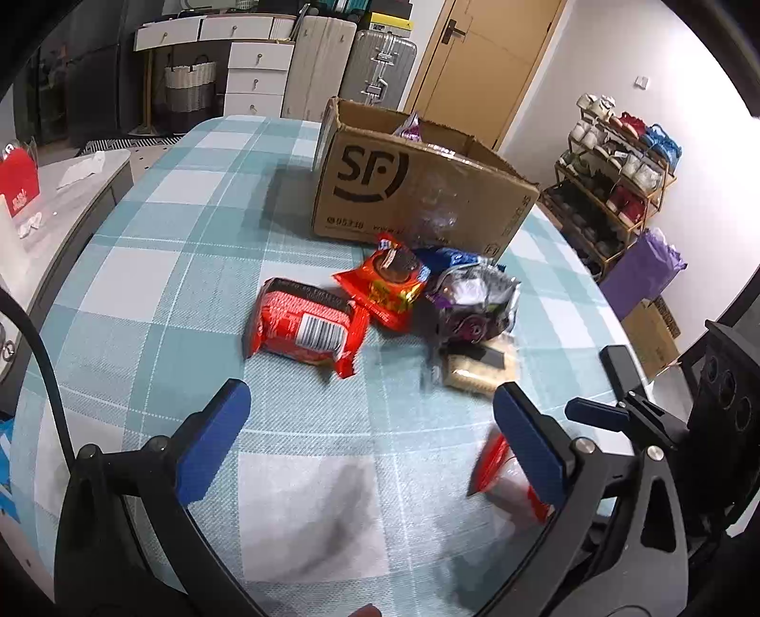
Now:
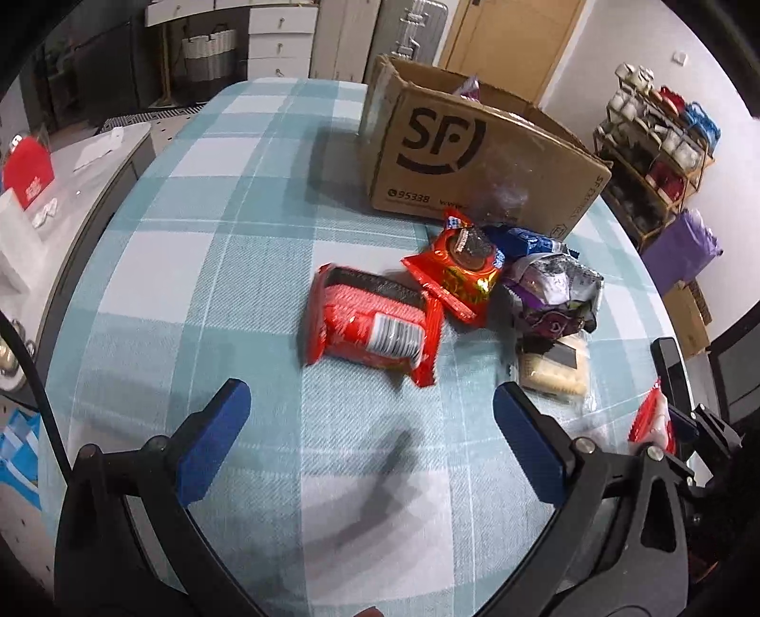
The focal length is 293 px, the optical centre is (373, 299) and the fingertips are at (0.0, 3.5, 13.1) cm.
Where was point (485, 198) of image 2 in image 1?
[416, 223]
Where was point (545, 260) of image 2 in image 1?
[462, 270]
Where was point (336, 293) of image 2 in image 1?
[272, 297]
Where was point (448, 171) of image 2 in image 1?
[378, 199]
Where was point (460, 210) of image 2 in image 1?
[392, 234]
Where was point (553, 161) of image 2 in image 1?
[477, 185]
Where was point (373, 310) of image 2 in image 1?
[301, 311]
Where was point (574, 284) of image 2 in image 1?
[492, 290]
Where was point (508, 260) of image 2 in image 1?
[434, 274]
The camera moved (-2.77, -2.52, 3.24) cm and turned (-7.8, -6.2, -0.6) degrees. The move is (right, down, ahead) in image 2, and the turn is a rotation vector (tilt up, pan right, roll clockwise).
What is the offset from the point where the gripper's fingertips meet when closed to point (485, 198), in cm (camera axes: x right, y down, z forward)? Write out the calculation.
Match in image 1: (416, 223)
Lens distortion: too large to triangulate
Depth ≈ 24.6 cm
Right of the camera ≈ 10.5 cm
Down from the camera ≈ -9.4 cm
Offset = (right, down, depth) - fingertips = (10.5, -9.4, 24.6) - (0.0, 3.5, 13.1) = (10.5, -12.9, 11.5) cm
Would closing now pinch that exact spot? no
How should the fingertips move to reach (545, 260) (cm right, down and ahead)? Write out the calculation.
Match in image 1: (462, 270)
Lens distortion: too large to triangulate
Depth ≈ 18.8 cm
Right of the camera ≈ 12.8 cm
Down from the camera ≈ -2.9 cm
Offset = (right, down, depth) - fingertips = (12.8, -2.9, 18.8) - (0.0, 3.5, 13.1) = (12.8, -6.4, 5.7) cm
Would closing now pinch that exact spot? no
